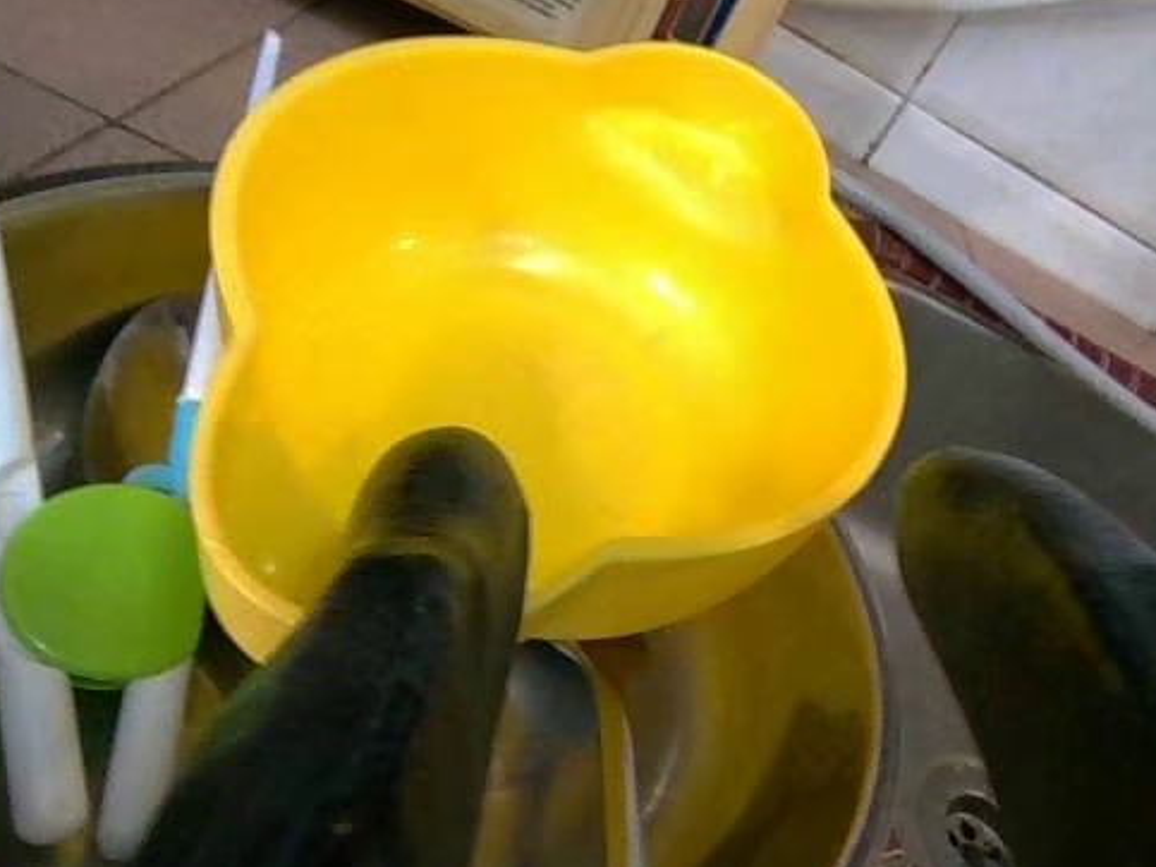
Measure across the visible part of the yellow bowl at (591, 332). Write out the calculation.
Actual size ~ 11.0 cm
Edge pixels: (226, 356), (892, 314)
Size in the image = sqrt((892 - 226)**2 + (356 - 314)**2) = 667 px
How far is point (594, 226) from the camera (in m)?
0.199
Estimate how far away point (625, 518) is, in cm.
17.7
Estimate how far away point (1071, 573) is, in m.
0.075
